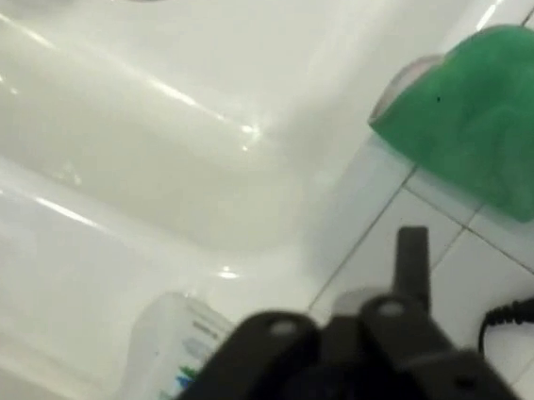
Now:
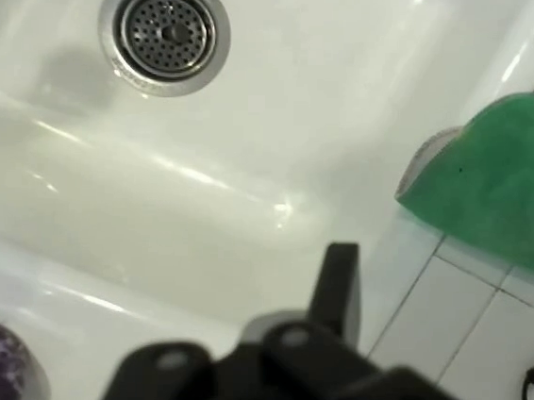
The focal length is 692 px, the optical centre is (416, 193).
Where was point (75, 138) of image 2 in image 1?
[35, 34]
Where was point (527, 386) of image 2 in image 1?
[485, 327]
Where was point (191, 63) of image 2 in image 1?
out of view
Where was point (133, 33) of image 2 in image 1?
out of view
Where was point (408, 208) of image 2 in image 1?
[381, 134]
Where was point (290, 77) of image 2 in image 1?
out of view
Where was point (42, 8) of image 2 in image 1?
out of view
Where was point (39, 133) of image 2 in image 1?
out of view
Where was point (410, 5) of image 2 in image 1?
out of view
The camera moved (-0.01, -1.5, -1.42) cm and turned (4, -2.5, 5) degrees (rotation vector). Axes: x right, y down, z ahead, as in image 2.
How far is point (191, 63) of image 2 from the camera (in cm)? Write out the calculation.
Match in image 1: out of view, so can't triangulate
Depth by eye ~ 63.4 cm
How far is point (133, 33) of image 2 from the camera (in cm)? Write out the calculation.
Match in image 1: out of view, so can't triangulate
Depth by eye ~ 62.0 cm
